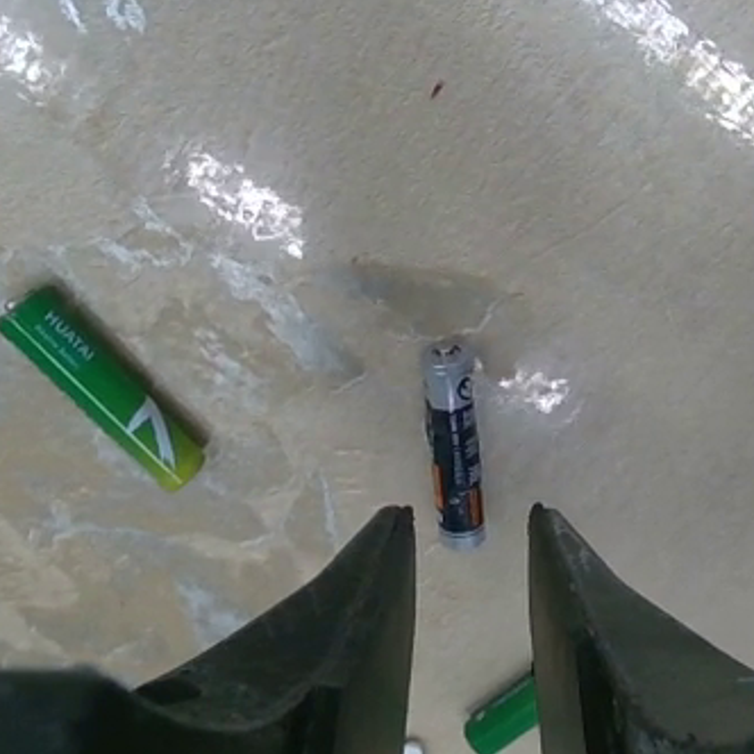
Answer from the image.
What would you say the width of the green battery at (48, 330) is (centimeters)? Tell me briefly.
Looks like 1.1 cm.

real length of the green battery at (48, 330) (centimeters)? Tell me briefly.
Probably 4.2 cm.

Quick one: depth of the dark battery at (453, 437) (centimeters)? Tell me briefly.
I'd estimate 16.6 cm.

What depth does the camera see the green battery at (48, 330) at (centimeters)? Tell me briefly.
15.0 cm.

